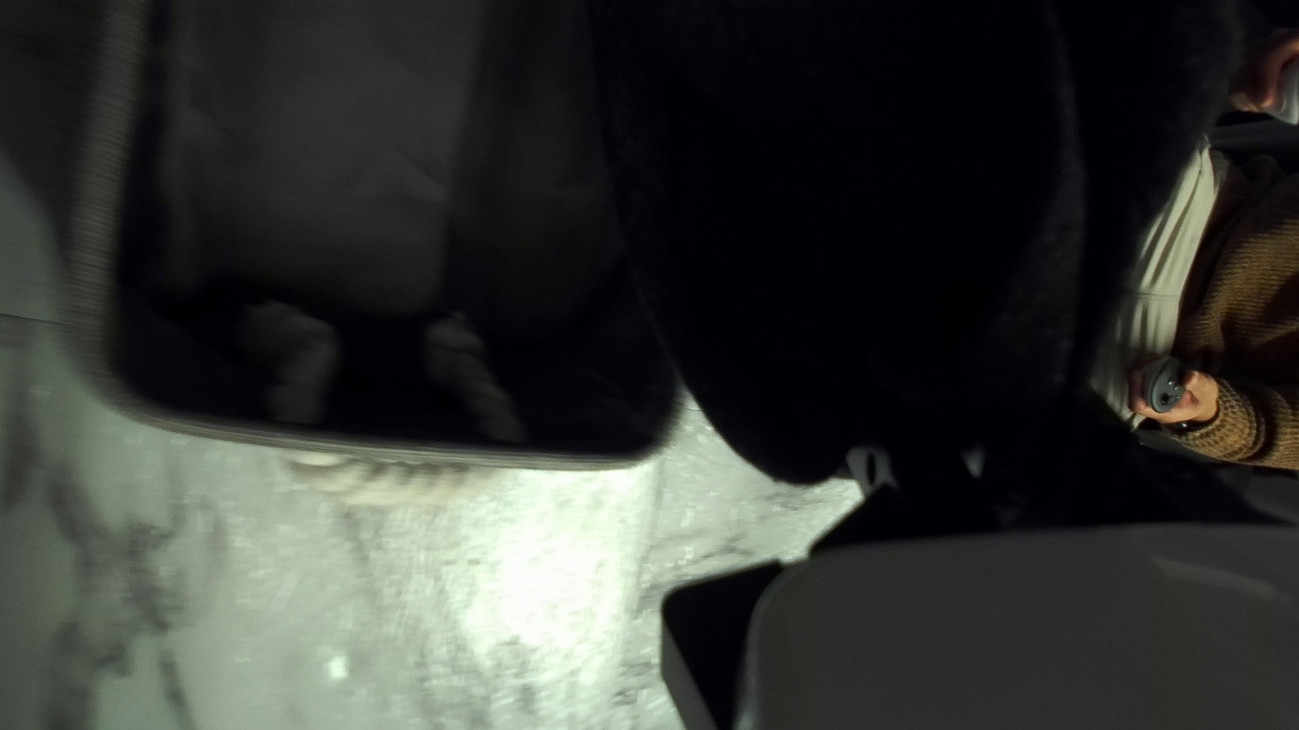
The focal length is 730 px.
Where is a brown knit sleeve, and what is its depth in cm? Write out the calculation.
Pixel: (1251, 432)
Edge pixels: (1235, 461), (1244, 379)
Size in the image = sqrt((1244 - 1235)^2 + (461 - 379)^2) = 82 px
Actual size: about 14.0 cm
Distance = focal length * actual size / size in the image = 730 * 14.0 / 82 = 124.6 cm
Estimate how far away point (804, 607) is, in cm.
7.0
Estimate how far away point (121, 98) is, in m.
0.191
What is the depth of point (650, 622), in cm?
46.9
